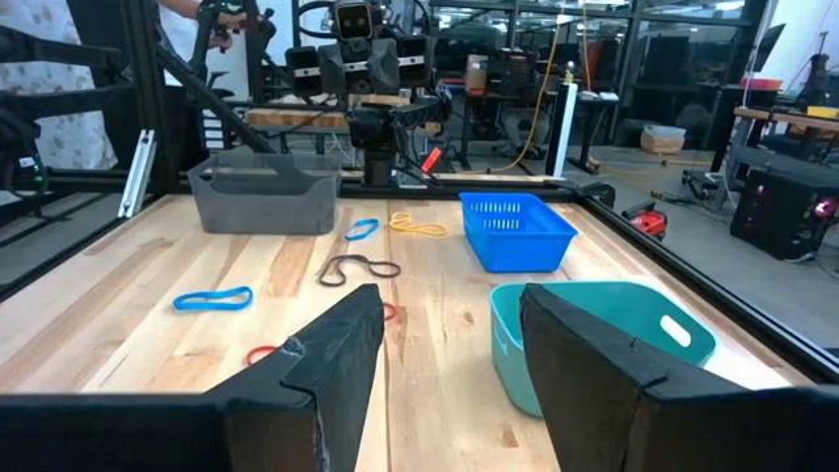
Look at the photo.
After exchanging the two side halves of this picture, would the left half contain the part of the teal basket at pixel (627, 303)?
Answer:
Yes.
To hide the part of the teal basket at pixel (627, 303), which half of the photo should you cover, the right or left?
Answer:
Right.
